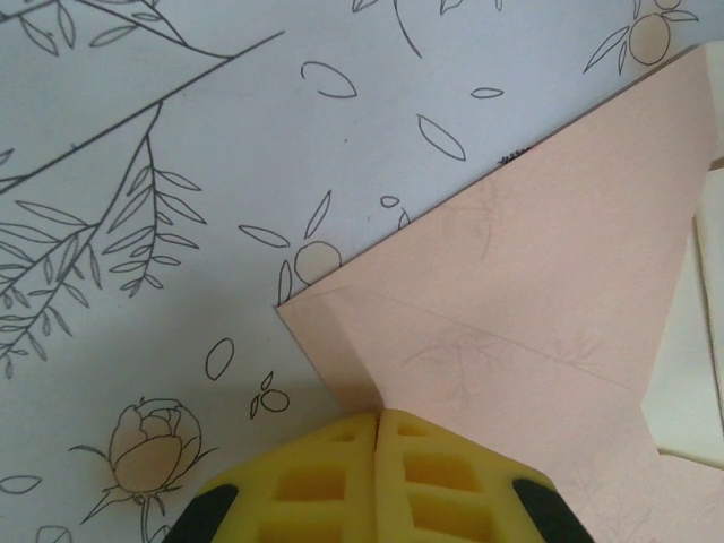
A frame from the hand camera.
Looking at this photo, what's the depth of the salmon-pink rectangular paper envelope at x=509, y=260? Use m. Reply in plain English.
The camera is separated from the salmon-pink rectangular paper envelope at x=509, y=260 by 0.096 m.
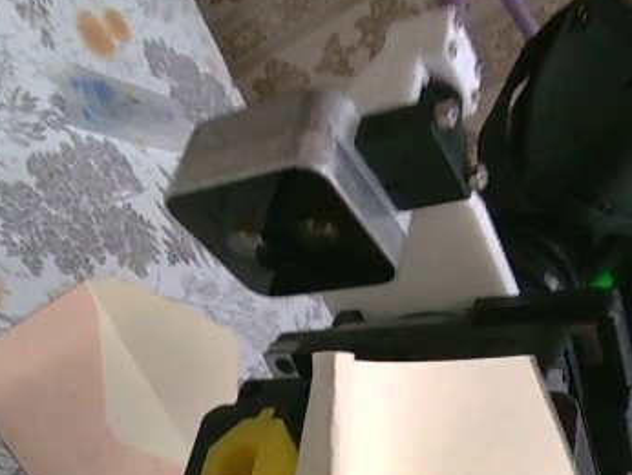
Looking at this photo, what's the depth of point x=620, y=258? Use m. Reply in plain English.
The camera is separated from point x=620, y=258 by 0.230 m.
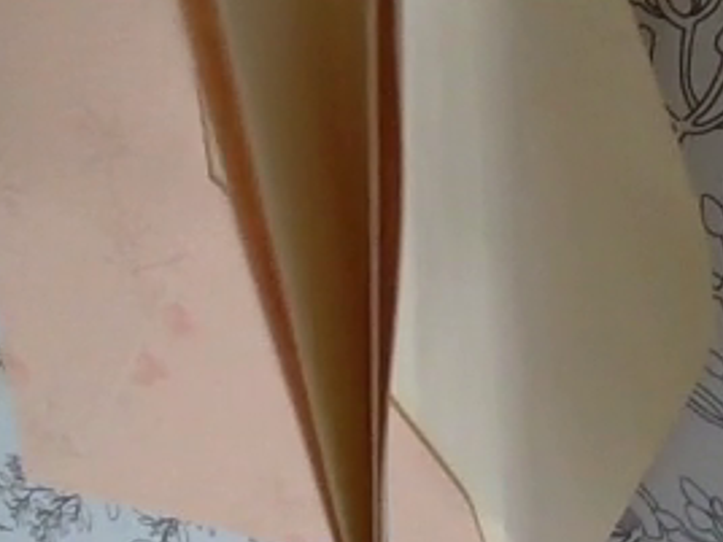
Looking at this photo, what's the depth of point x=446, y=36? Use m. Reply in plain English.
The camera is separated from point x=446, y=36 by 0.146 m.
